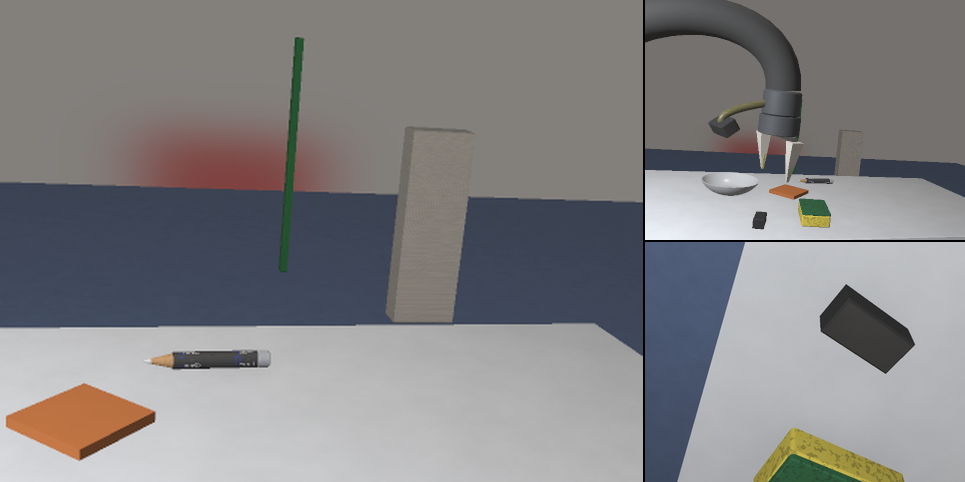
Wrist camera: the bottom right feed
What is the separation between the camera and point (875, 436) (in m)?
0.270

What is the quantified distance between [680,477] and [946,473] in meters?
0.201

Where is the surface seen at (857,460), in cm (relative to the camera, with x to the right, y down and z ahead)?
(3.6, 6.9, 27.1)

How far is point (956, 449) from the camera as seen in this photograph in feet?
0.907

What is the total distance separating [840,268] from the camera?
20.5 centimetres

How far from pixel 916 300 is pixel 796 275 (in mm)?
67

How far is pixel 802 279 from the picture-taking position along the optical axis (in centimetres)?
20.8

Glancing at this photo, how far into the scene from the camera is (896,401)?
9.96 inches

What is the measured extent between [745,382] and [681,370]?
971mm

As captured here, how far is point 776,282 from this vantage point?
0.685 ft

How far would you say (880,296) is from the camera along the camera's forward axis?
0.699 ft

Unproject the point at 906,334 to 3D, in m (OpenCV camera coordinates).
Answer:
(0.056, -0.015, 0.213)

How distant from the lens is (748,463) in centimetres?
28.5

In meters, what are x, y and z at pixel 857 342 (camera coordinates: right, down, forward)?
(0.027, -0.010, 0.205)

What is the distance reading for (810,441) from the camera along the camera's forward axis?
260 mm
